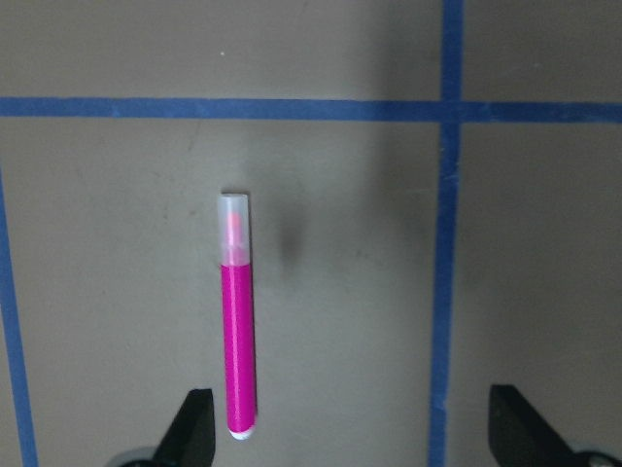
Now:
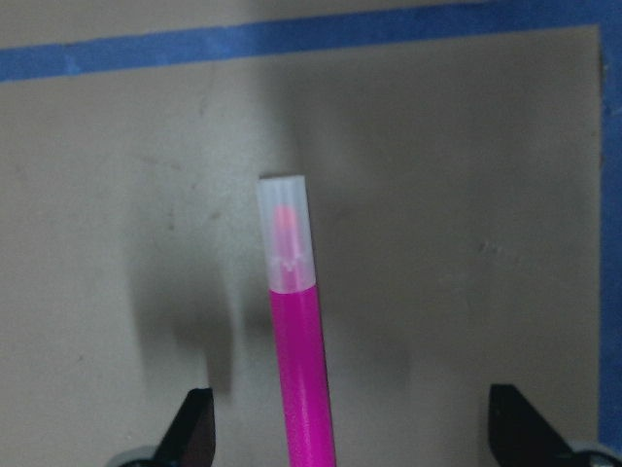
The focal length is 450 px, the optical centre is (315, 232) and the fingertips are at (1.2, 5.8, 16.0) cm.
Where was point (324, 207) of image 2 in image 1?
[262, 216]
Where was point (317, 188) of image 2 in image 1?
[258, 204]
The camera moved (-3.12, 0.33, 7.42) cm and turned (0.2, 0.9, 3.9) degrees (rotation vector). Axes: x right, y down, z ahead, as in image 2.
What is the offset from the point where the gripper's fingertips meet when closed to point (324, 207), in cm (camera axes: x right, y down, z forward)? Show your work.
In image 1: (262, 216)
Lens distortion: small
Corrected for the turn = (262, 216) rotated by (-0.2, -0.9, -3.9) degrees = (254, 221)
Shift in x = 254 - 324 = -70 px
Pixels from centre = 254 - 315 = -61 px
Depth = (focal length × move right - pixels from centre × move ahead) / shift = (450 × (-3.12) - (-61) × 7.42) / (-70) = (-1404 - (-452.62)) / (-70) = -951.38 / (-70) = 13.6 cm
Right of the camera = (x - centre x) × depth / focal length = (324 - 315) × 13.6 / 450 = 0.3 cm
Down from the camera = (y - centre y) × depth / focal length = (207 - 232) × 13.6 / 450 = -0.8 cm
Offset = (right, down, depth) - fingertips = (0.3, -0.8, 13.6) - (1.2, 5.8, 16.0) = (-0.9, -6.6, -2.4) cm
Between the fingers? no
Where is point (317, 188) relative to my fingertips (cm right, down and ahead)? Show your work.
In image 1: (258, 204)
Lens distortion: small
Corrected for the turn = (258, 204) rotated by (-0.2, -0.9, -3.9) degrees = (249, 210)
Shift in x = 249 - 317 = -68 px
Pixels from centre = 249 - 315 = -66 px
Depth = (focal length × move right - pixels from centre × move ahead) / shift = (450 × (-3.12) - (-66) × 7.42) / (-68) = (-1404 - (-489.72)) / (-68) = -914.28 / (-68) = 13.4 cm
Right of the camera = (x - centre x) × depth / focal length = (317 - 315) × 13.4 / 450 = 0.1 cm
Down from the camera = (y - centre y) × depth / focal length = (188 - 232) × 13.4 / 450 = -1.3 cm
Offset = (right, down, depth) - fingertips = (0.1, -1.3, 13.4) - (1.2, 5.8, 16.0) = (-1.1, -7.1, -2.6) cm
Between the fingers? no
